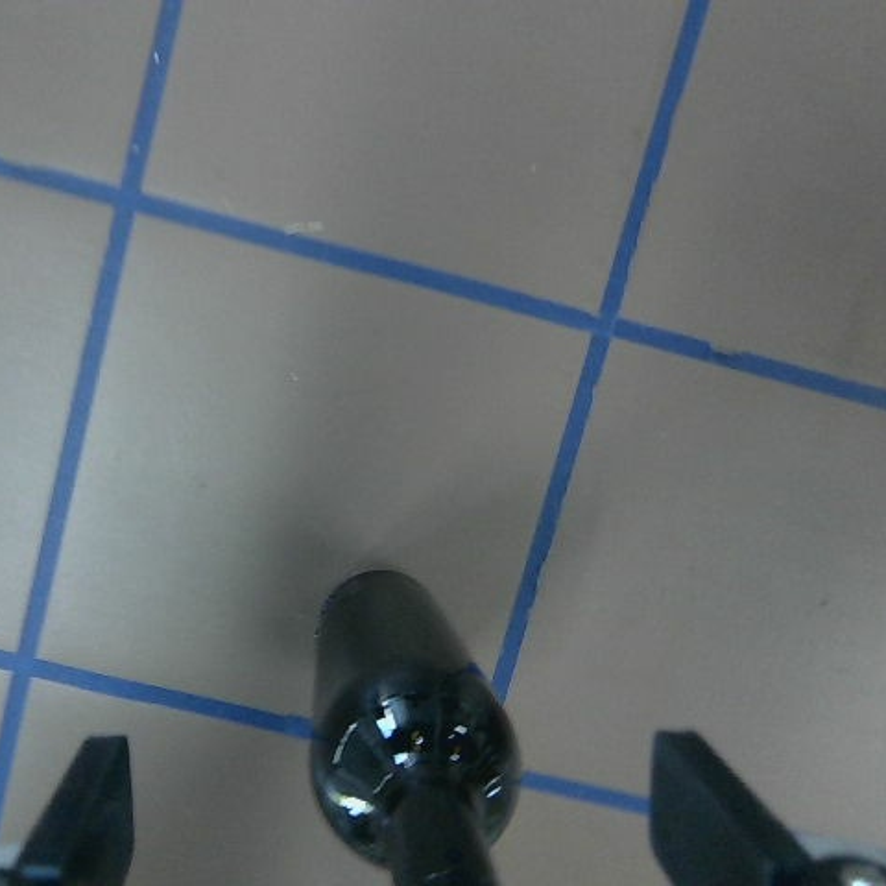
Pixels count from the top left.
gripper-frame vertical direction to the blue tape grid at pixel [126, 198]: up
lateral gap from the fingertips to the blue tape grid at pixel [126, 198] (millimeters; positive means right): -109
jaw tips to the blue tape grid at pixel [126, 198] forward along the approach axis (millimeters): 286
